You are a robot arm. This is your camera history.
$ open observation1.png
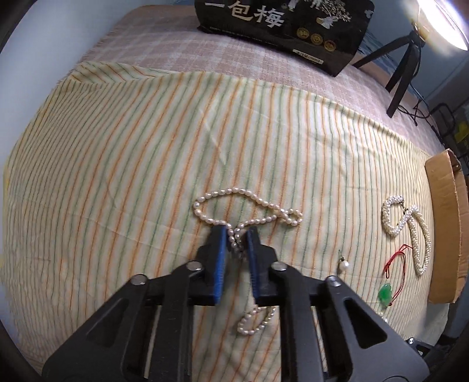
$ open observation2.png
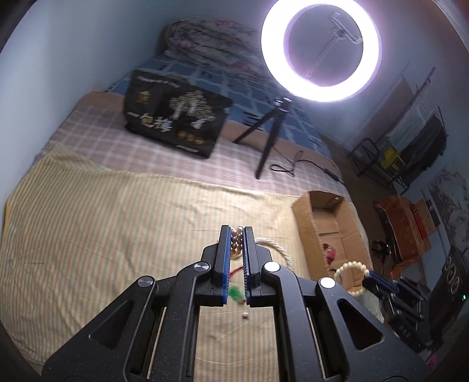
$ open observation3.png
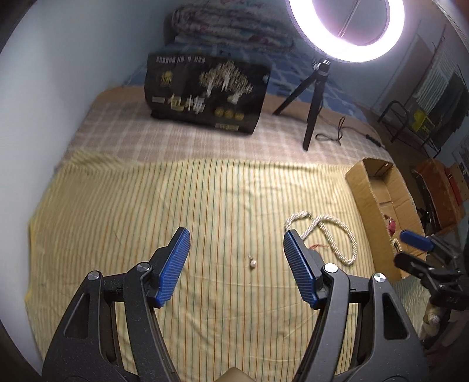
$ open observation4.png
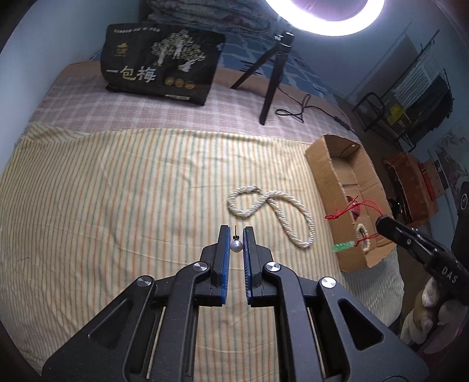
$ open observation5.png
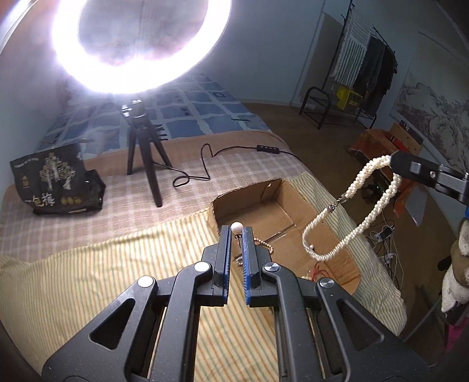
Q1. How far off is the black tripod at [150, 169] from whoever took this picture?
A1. 12.2 in

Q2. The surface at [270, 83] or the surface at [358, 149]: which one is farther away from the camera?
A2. the surface at [270, 83]

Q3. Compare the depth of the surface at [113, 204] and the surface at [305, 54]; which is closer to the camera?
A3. the surface at [113, 204]

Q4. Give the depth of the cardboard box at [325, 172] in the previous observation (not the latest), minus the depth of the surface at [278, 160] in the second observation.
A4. -9.3 in

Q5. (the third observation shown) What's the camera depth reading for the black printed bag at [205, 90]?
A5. 11.8 in

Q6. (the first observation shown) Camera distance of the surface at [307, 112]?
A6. 6.4 in

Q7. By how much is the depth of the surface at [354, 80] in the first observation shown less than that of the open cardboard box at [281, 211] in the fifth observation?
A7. 6.1 in

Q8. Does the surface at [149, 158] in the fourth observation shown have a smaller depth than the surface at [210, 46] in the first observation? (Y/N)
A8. N

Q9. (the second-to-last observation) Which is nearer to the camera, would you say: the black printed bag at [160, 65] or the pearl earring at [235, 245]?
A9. the pearl earring

